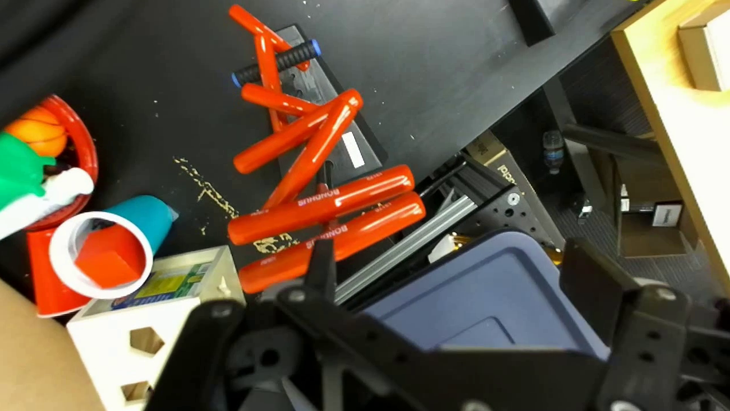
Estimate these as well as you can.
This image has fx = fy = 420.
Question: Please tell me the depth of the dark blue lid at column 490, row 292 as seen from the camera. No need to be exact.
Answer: 0.48 meters.

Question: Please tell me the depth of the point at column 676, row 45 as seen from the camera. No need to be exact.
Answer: 0.54 meters.

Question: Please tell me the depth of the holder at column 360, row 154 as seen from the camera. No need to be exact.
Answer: 0.52 meters.

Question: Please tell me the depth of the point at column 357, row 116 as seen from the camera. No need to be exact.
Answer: 0.52 meters.

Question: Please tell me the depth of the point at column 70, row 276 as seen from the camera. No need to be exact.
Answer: 0.44 meters.

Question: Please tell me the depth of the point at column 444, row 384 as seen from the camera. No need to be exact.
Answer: 0.08 meters.

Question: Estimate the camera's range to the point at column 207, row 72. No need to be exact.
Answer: 0.51 meters.

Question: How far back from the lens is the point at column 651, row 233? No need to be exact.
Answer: 1.25 meters.

